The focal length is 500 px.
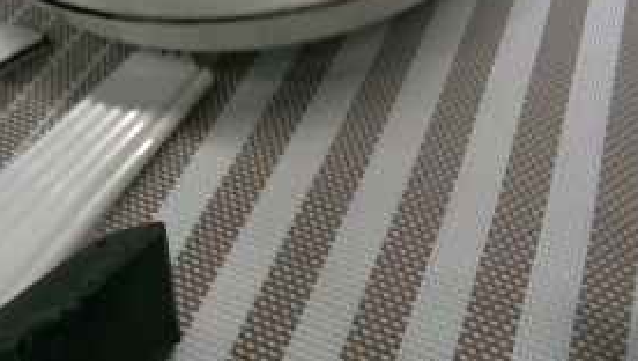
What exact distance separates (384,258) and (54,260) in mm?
77

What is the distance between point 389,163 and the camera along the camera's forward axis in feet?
0.426

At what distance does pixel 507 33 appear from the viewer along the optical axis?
0.150m

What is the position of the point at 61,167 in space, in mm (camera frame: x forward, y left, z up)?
(135, 65, 3)

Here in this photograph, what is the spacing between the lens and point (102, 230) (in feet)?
0.425

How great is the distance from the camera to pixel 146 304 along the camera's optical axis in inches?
3.08

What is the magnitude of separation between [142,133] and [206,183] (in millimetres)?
23

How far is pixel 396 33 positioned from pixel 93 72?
9.3cm

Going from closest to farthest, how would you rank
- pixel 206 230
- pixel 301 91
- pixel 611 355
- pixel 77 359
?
1. pixel 77 359
2. pixel 611 355
3. pixel 206 230
4. pixel 301 91

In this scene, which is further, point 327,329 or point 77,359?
point 327,329

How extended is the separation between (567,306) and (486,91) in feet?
0.210

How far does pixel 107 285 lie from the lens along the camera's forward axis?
7.0 cm

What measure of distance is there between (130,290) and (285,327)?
1.71 inches

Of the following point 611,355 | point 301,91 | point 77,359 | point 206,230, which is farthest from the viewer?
point 301,91

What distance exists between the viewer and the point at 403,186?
0.412 feet

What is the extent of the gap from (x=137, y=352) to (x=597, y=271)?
0.312ft

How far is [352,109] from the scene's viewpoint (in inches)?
5.54

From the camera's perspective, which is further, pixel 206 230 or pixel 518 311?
pixel 206 230

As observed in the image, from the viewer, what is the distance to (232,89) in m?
0.151

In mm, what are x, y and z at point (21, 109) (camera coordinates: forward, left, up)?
(156, 85, 20)

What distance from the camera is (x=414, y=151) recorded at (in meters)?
0.131

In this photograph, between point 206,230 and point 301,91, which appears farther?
point 301,91

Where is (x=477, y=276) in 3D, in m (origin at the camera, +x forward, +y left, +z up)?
(0.110, -0.036, -0.022)
